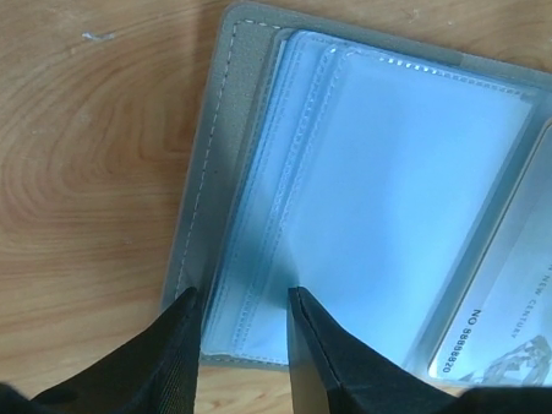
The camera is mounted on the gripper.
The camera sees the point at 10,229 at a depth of 132 mm.
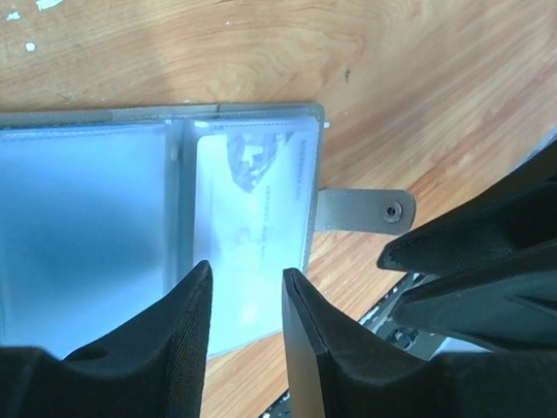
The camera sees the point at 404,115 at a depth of 256 mm.
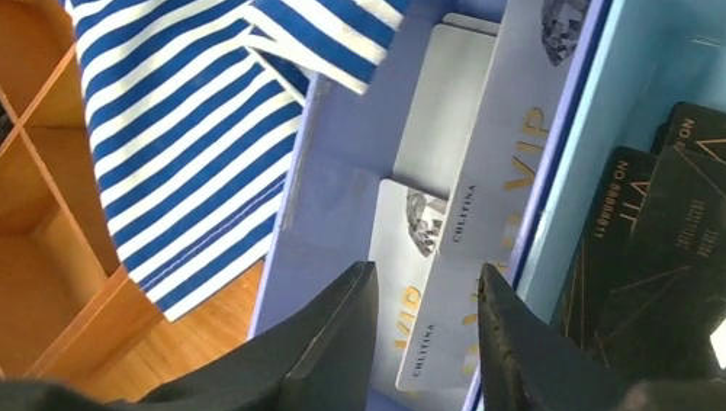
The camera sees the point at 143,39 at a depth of 221 mm.
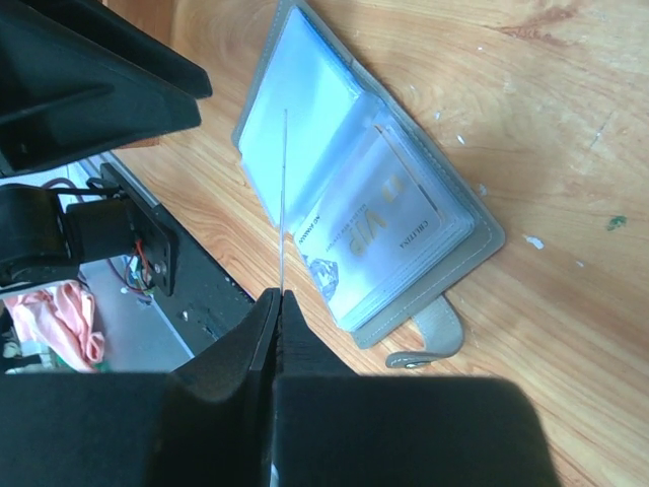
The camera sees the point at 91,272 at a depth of 692 mm.
